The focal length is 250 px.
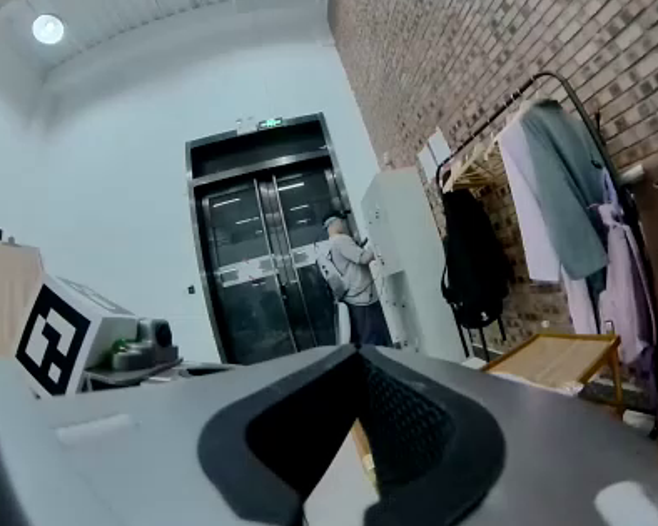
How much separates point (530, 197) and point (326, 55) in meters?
4.190

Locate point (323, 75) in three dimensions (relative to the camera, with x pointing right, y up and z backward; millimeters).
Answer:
(-165, 2861, -3265)

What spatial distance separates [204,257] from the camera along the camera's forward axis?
3.162 m

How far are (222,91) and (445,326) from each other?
14.100ft

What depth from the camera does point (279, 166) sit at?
319.9cm

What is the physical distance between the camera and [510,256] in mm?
1343

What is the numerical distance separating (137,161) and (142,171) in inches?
8.58

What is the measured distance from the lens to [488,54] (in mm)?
919

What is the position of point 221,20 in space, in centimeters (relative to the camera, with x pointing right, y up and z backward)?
(-219.1, 435.6, -330.9)

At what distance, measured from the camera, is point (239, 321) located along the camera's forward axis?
317.0cm

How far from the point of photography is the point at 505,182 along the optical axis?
3.949 feet

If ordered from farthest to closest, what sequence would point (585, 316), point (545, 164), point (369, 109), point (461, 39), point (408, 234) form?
point (369, 109)
point (408, 234)
point (461, 39)
point (585, 316)
point (545, 164)

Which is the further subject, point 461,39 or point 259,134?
point 259,134

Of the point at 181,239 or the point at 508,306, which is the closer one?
the point at 508,306

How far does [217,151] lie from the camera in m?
3.282

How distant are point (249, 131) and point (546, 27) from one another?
341.2 centimetres

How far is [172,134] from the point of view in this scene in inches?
125.54

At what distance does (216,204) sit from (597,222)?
12.147ft

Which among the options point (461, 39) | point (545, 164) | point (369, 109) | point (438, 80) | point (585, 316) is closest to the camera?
point (545, 164)

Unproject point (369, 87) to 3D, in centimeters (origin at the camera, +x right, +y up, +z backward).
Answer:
(46.3, 217.1, -264.0)

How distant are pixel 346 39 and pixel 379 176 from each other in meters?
2.550

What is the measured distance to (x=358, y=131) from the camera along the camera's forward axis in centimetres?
321.7

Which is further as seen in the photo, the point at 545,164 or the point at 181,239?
the point at 181,239
